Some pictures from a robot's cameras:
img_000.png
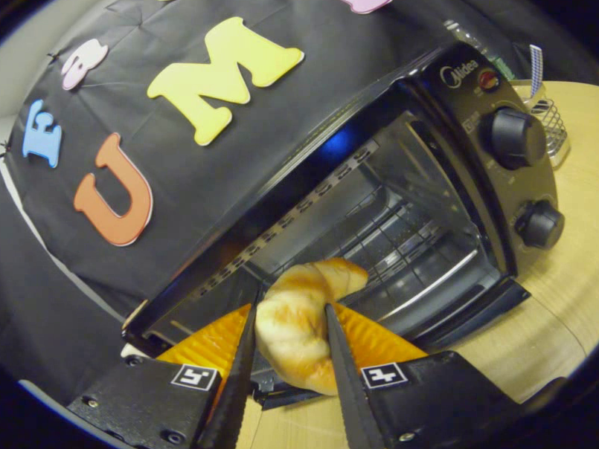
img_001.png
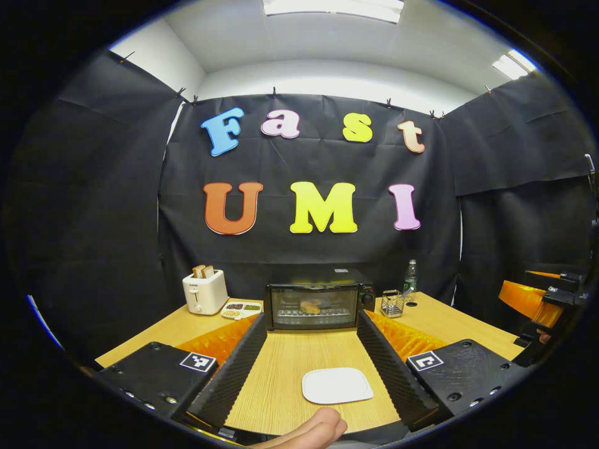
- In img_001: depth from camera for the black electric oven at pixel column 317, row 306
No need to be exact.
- The camera is 55 centimetres from the black electric oven at pixel column 317, row 306.
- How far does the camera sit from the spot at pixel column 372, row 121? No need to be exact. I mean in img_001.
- It's about 102 centimetres away.
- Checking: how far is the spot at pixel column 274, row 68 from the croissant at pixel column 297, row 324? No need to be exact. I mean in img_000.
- I get 56 centimetres.
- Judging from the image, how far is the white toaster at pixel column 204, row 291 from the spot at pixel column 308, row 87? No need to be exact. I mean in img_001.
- About 146 centimetres.
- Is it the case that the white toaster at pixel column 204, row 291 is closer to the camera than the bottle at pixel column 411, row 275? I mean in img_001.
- Yes.
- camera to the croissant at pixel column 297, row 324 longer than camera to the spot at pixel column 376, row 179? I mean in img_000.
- No.
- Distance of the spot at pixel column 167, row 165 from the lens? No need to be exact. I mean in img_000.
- It's roughly 51 centimetres from the lens.
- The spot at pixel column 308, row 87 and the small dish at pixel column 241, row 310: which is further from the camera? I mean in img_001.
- The spot at pixel column 308, row 87 is more distant.
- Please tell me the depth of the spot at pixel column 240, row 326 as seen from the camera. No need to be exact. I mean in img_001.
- The camera is 12 centimetres from the spot at pixel column 240, row 326.
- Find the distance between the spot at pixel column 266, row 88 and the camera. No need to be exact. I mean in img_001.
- 106 centimetres.
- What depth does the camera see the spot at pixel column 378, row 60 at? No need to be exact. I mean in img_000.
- 40 centimetres, roughly.
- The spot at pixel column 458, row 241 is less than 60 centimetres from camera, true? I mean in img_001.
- No.
